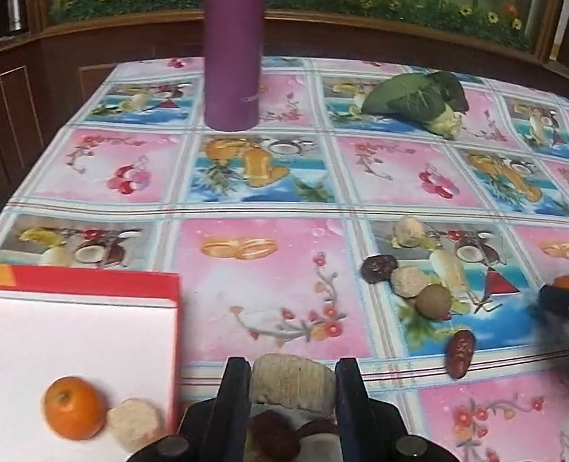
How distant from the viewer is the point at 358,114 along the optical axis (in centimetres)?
49.7

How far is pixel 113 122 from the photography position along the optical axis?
0.427 m

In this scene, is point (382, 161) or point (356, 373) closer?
point (356, 373)

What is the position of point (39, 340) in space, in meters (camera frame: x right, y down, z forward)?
(-0.146, 0.062, 0.202)

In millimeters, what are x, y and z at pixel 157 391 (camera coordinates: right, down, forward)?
(-67, 83, 193)

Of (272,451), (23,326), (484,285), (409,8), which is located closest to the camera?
(272,451)

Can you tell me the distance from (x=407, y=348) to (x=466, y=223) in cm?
15.3

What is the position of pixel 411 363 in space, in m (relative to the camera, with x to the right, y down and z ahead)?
(0.075, 0.077, 0.222)

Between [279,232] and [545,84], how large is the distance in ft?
4.804

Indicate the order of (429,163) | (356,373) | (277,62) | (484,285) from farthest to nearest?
1. (277,62)
2. (429,163)
3. (484,285)
4. (356,373)

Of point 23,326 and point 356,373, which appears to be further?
point 23,326

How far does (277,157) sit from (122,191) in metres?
0.151

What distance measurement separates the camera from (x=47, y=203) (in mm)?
307

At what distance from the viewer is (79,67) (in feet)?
3.865

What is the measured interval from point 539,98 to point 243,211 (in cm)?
56.6

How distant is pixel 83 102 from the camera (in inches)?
49.71

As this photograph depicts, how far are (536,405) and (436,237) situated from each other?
0.156 meters

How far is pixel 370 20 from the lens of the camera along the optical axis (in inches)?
46.01

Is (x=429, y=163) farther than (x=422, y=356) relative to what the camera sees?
Yes

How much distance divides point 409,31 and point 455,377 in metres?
1.243

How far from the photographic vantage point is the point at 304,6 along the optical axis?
3.864 ft

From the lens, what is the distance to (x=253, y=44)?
1.252 ft

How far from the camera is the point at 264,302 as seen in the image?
252 millimetres
